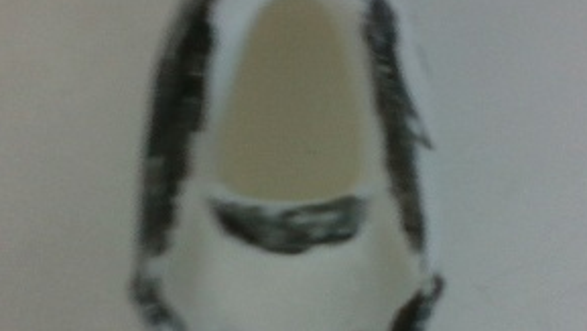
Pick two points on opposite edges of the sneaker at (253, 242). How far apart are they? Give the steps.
Physical size ~ 4.7 cm
Edge pixels: (137, 242), (425, 242)
Apparent size = 425 - 137 = 288 px
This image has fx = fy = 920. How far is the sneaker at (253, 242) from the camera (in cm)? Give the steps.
Depth = focal length * physical size / apparent size = 920 * 4.7 / 288 = 15.0 cm
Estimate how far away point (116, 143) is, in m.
0.20
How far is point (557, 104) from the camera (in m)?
0.20
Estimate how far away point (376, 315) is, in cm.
14.3
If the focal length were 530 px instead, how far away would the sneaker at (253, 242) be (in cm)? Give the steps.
Depth = focal length * physical size / apparent size = 530 * 4.7 / 288 = 8.6 cm
